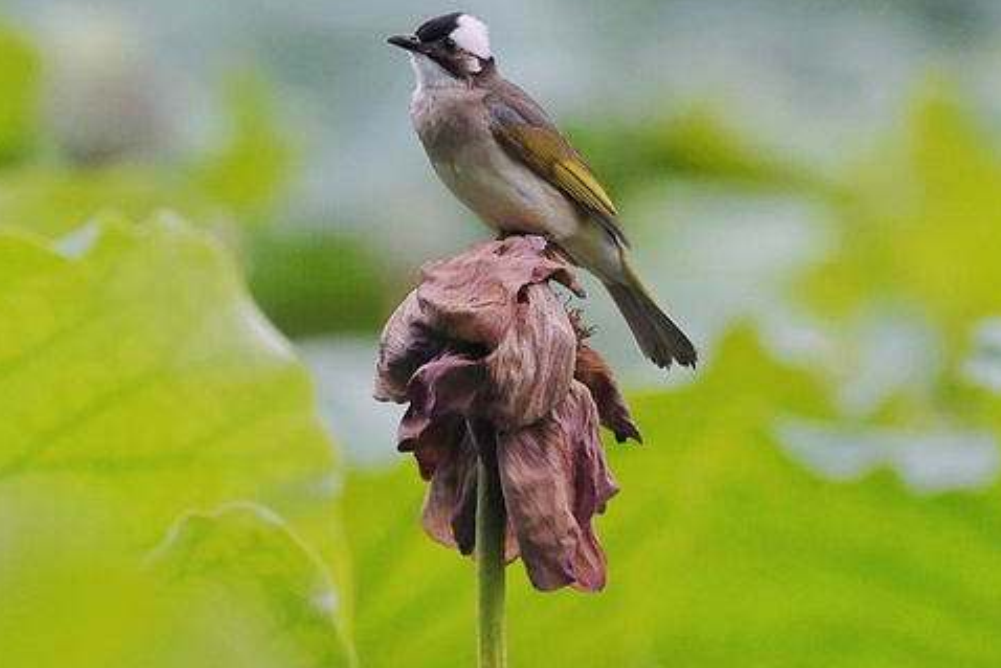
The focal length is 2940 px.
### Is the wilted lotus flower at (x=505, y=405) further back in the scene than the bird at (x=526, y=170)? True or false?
false

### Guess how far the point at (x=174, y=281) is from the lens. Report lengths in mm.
1506 mm

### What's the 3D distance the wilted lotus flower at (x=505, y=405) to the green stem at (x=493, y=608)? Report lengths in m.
0.074 m

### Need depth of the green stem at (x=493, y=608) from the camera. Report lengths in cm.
106.3 cm

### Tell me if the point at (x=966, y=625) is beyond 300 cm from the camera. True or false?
false

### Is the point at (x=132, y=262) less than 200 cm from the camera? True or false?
true

